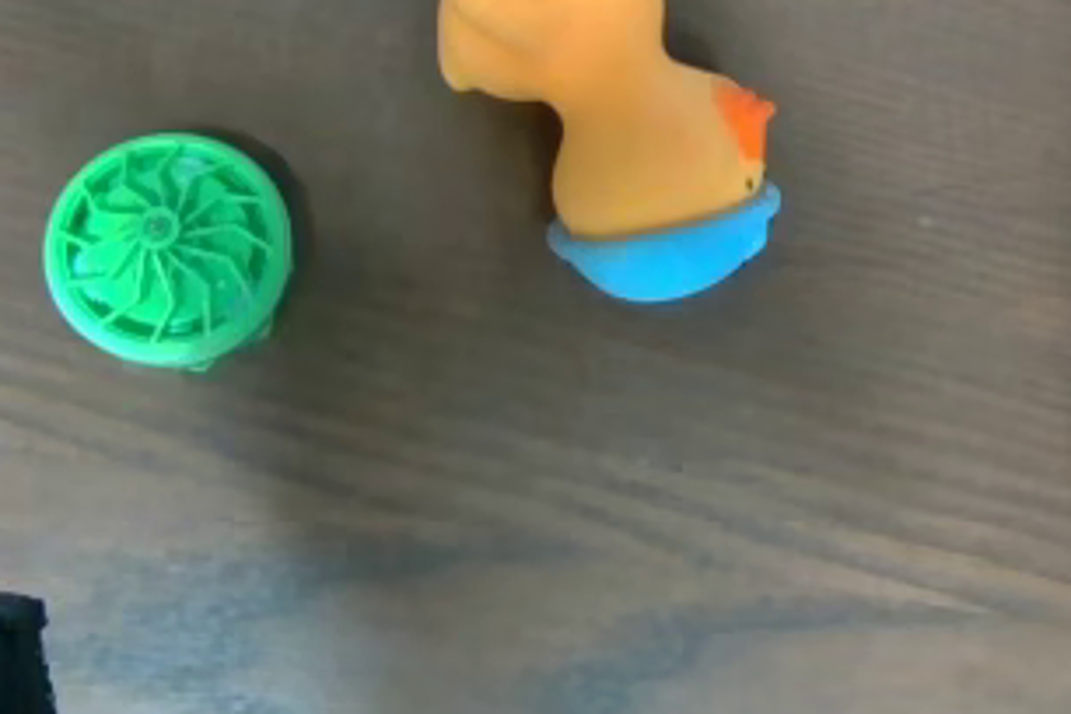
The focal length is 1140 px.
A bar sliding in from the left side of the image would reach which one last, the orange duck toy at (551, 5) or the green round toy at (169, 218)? The orange duck toy.
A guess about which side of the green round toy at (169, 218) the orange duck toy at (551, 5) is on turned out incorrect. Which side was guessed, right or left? Left.
